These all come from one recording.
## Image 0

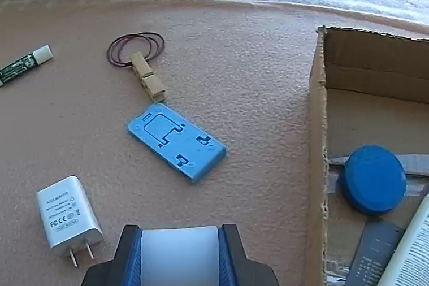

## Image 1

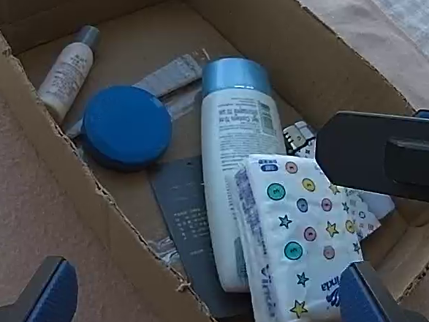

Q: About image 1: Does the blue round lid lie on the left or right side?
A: Left
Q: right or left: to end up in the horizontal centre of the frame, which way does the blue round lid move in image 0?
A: Left
